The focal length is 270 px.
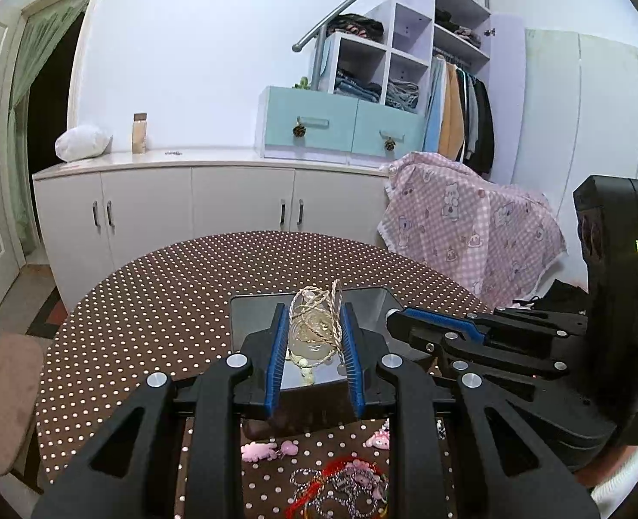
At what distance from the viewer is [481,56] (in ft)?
3.245

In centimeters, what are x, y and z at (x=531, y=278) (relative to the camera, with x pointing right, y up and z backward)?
(93.9, -10.1, -89.3)

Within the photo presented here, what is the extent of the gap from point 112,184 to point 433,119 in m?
1.381

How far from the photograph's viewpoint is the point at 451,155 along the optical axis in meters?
1.091

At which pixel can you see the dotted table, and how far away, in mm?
(162, 302), 270 mm

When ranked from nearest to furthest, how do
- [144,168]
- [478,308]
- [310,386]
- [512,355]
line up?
[512,355] → [310,386] → [478,308] → [144,168]

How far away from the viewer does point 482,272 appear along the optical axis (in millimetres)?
734

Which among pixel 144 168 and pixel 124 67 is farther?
pixel 124 67

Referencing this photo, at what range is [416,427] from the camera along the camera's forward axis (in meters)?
0.052

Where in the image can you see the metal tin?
[261,323]

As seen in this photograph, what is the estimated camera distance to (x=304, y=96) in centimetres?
88.6

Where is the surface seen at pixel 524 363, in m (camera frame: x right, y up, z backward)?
(0.086, -0.045, -0.080)

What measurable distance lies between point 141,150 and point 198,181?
0.488 metres

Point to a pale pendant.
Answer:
[311, 345]

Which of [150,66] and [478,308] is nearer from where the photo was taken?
[478,308]

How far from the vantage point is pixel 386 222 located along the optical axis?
111.6cm

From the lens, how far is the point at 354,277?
0.389 meters

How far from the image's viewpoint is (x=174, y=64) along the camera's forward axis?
90.6 centimetres

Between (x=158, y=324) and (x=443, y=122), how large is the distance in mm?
1287

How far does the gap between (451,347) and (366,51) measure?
4.266 feet
